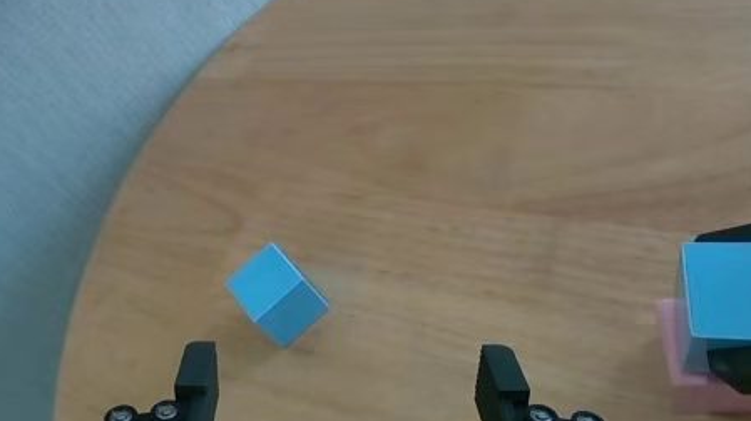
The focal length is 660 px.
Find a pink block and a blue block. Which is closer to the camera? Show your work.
Pink block: at (694, 391), depth ≈ 21.1 cm
Blue block: at (271, 289), depth ≈ 29.6 cm
Depths: 21.1 < 29.6
Closer to the camera: pink block
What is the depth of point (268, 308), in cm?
29.1
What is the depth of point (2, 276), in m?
0.482
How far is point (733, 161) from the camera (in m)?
0.272
